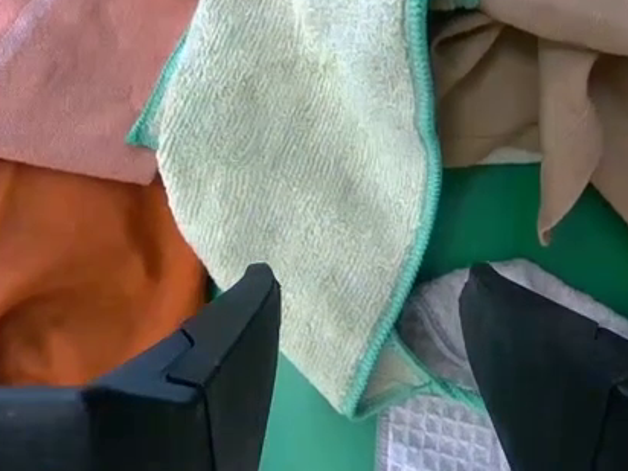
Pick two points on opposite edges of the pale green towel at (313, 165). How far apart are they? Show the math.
Real size ~ 10.9 cm
Edges: (157, 156), (439, 173)
Size in the image = sqrt((439 - 157)**2 + (173 - 156)**2) = 283 px
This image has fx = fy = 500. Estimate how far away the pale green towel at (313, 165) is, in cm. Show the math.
Depth = focal length * real size / size in the image = 500 * 10.9 / 283 = 19.3 cm
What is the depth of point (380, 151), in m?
0.197
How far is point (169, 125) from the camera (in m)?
0.194
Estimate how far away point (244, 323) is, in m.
0.076
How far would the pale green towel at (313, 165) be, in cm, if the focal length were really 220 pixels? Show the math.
Depth = focal length * real size / size in the image = 220 * 10.9 / 283 = 8.5 cm
